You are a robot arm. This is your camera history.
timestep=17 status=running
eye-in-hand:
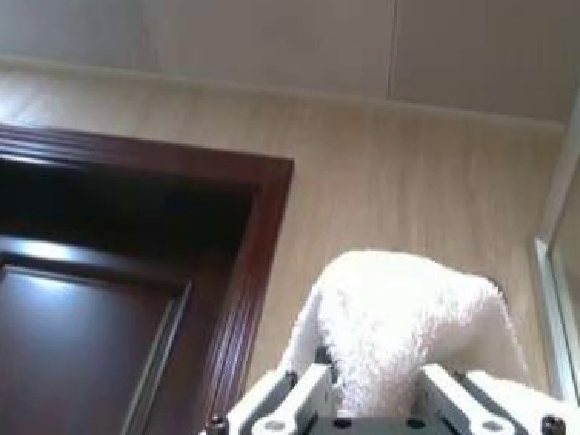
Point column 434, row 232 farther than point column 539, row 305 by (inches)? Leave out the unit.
5.7
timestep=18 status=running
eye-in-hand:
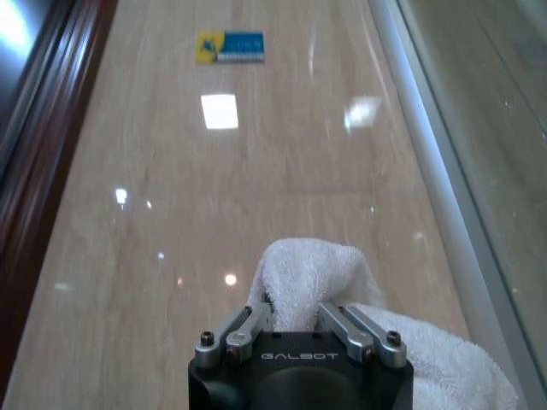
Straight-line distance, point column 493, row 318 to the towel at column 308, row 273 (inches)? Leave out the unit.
10.0
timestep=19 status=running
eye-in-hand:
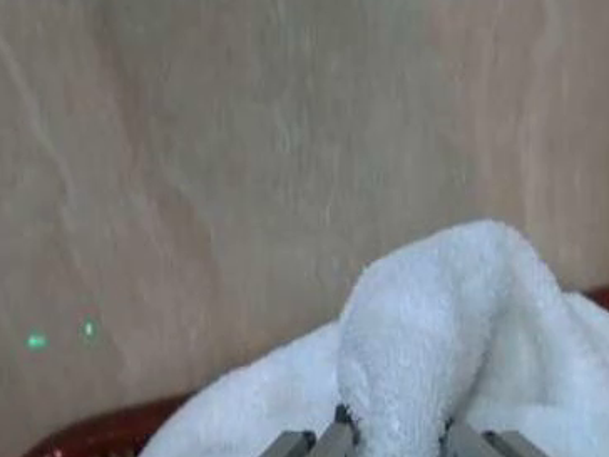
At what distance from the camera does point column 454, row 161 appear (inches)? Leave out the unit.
10.1
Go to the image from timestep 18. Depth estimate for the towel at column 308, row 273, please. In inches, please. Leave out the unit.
7.9
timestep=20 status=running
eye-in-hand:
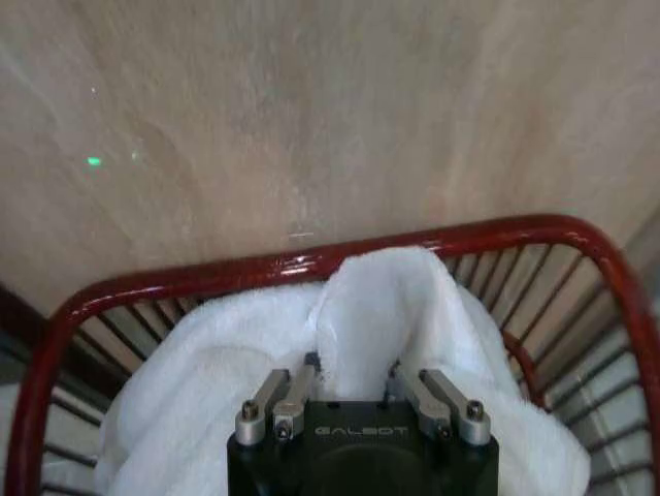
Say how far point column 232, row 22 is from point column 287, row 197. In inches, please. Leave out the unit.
3.6
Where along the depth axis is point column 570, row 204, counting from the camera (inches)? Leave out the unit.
10.5
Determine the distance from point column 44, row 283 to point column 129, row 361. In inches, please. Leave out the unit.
3.8
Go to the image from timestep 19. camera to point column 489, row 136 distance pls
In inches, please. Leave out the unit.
9.9
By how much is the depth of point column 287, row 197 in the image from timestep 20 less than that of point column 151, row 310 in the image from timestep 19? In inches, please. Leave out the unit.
2.1
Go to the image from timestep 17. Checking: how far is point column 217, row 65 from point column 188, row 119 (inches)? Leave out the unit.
5.5
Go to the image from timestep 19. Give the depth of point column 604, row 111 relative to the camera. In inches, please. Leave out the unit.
9.8
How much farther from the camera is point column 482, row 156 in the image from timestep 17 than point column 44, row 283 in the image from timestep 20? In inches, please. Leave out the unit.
35.8
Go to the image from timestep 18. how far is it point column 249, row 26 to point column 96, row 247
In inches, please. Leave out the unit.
15.8
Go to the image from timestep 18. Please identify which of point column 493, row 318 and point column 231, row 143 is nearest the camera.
point column 493, row 318
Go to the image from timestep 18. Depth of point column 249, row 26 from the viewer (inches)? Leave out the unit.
21.3
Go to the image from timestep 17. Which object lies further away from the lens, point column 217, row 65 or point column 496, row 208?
point column 217, row 65
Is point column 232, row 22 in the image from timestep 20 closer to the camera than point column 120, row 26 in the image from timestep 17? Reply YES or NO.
YES
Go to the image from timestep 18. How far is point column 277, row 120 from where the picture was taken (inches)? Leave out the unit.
17.6
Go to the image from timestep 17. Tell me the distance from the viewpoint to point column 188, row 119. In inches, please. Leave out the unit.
51.1
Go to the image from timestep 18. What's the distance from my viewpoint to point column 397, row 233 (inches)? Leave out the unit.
14.9
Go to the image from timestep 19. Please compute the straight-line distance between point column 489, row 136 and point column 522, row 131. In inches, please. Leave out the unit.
0.6
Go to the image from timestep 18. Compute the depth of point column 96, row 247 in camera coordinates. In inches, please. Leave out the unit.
13.6
